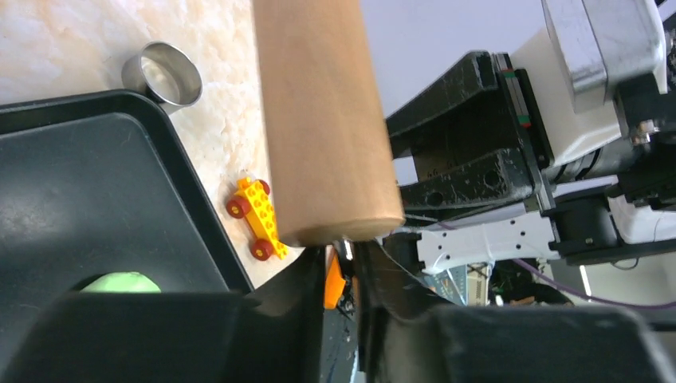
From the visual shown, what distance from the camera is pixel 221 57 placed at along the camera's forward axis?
0.473 m

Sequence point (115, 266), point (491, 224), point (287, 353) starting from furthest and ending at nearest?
point (491, 224) → point (115, 266) → point (287, 353)

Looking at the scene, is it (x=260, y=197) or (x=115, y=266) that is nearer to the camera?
(x=115, y=266)

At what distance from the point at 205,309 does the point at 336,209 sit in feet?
0.201

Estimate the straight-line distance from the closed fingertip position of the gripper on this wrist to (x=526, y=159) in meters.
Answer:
0.089

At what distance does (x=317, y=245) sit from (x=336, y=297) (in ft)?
1.516

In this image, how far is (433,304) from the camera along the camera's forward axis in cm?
7.5

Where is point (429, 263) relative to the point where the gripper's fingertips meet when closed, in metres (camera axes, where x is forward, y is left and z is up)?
(0.395, -0.135, -0.095)

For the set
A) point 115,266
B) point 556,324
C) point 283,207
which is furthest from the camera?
point 115,266

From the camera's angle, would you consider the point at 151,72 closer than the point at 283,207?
No

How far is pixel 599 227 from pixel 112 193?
55.3 centimetres

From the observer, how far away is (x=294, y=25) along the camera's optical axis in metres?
0.110

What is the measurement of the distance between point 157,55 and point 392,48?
45.6 centimetres

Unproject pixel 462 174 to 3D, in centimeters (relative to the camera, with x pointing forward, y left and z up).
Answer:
(16.7, -5.8, 0.8)

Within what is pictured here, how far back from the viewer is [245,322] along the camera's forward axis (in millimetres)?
41

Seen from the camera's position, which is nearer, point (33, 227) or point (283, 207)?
point (283, 207)

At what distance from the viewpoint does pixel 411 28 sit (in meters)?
0.651

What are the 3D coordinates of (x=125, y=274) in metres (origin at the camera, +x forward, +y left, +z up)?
(0.291, 0.186, -0.071)

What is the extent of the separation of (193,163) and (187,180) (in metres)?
0.037

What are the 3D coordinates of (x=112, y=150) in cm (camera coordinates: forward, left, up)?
(31.9, 21.7, 3.8)

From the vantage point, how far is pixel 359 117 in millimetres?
105

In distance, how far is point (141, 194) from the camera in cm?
33.4

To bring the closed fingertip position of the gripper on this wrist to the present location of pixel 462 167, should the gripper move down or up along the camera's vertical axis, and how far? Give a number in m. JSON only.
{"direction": "up", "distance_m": 0.031}

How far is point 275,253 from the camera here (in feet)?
1.484

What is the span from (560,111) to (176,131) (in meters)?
0.371

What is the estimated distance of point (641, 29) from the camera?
102 millimetres

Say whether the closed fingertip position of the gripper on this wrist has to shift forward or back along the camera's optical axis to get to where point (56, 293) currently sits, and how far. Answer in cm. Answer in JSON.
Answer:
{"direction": "forward", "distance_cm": 11.1}
